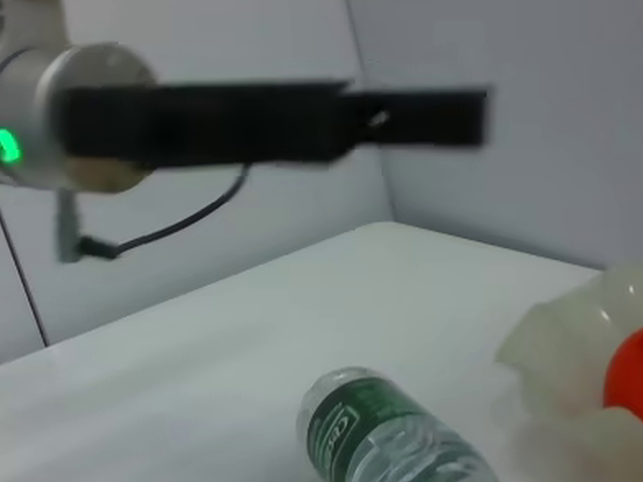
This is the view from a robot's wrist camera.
Along the viewing direction, how far away is the fruit plate at (573, 364) in mm?
518 mm
How far into the scene is point (430, 446), counting from the camera in mm?
425 mm
From where this photo was taken, how far away is point (244, 239) in mm?
955 mm
What is the distance between the camera and point (349, 454) in mm?
447 mm
Give the depth of point (32, 255) relative to the camera. Answer in mm.
871 mm
How far is point (285, 175) from me, looking through this camera in mm?
959 mm
Find the distance between point (48, 451) and the camera. Answer in mm.
653 mm
